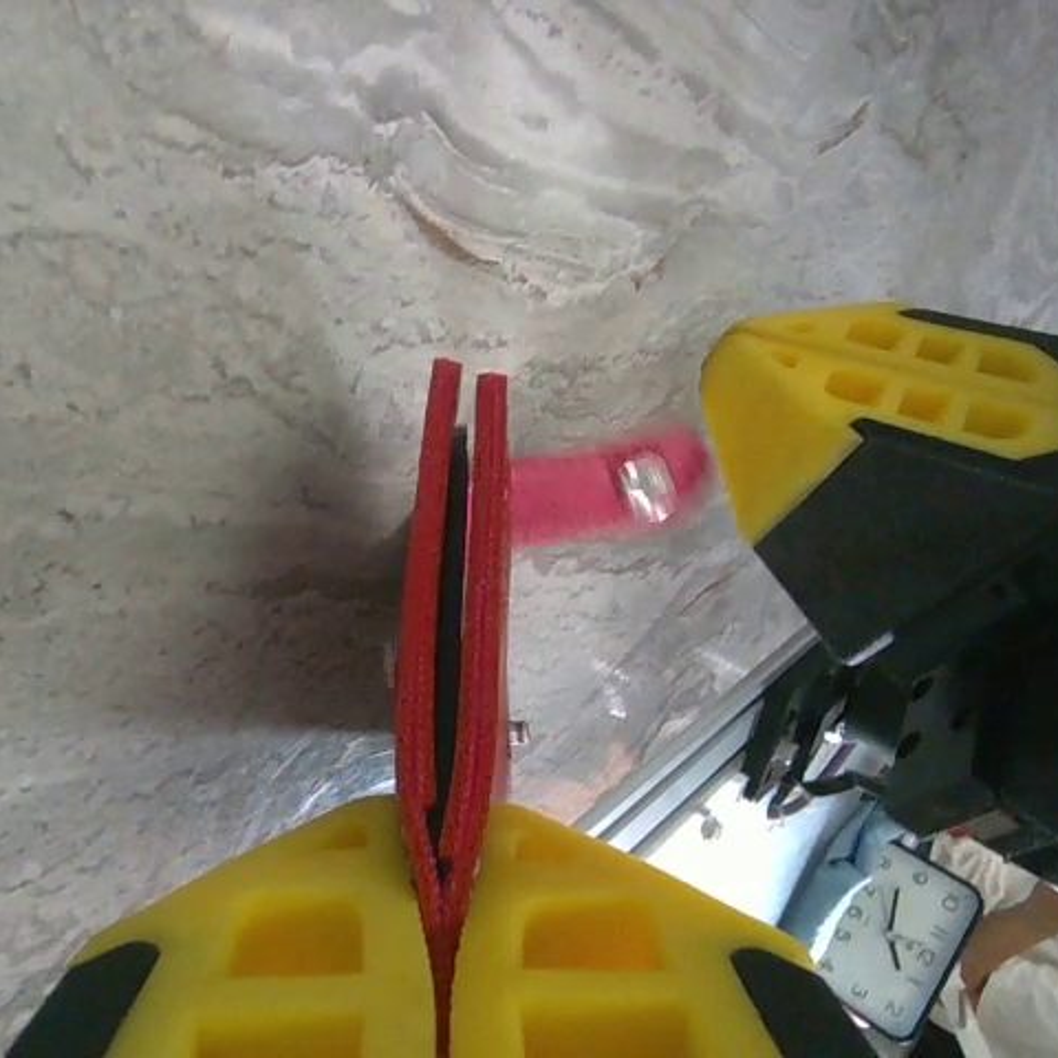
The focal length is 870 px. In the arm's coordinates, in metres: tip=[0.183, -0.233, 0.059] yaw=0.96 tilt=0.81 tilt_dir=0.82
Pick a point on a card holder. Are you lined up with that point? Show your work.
Card holder: pixel (452, 596)
Where the gripper would land, going straight down: (187, 649)
Offset right in the picture ≈ 0.009 m
Offset up in the picture ≈ 0.026 m
Picture right, in the arm's axes = (cos(yaw), sin(yaw)) = (cos(0.96), sin(0.96)) = (0.574, 0.819)
Picture up, in the arm's axes = (-sin(yaw), cos(yaw)) = (-0.819, 0.574)
Move = offset right * picture right + offset up * picture up = 0.009 * (0.574, 0.819) + 0.026 * (-0.819, 0.574) = (-0.016, 0.022) m
Goal = tip + move = (0.183, -0.233) + (-0.016, 0.022) = (0.167, -0.211) m
Length of the move = sqrt((-0.016)^2 + 0.022^2) = 0.027 m
Lined up (within 0.02 m)? 0.027 >= 0.02, so no
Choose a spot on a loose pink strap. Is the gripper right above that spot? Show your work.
Loose pink strap: pixel (576, 490)
Where the gripper would land, going straight down: (187, 649)
Offset right in the picture ≈ 0.089 m
Offset up in the picture ≈ -0.009 m (as if seen from straight overhead; perspective puts the point's pixel above the landing spot)
Picture right, in the arm's axes = (cos(yaw), sin(yaw)) = (cos(0.96), sin(0.96)) = (0.574, 0.819)
Picture up, in the arm's axes = (-sin(yaw), cos(yaw)) = (-0.819, 0.574)
Move = offset right * picture right + offset up * picture up = 0.089 * (0.574, 0.819) + (-0.009) * (-0.819, 0.574) = (0.058, 0.068) m
Goal = tip + move = (0.183, -0.233) + (0.058, 0.068) = (0.241, -0.165) m
Length of the move = sqrt(0.058^2 + 0.068^2) = 0.089 m
Lined up (within 0.02 m)? 0.089 >= 0.02, so no
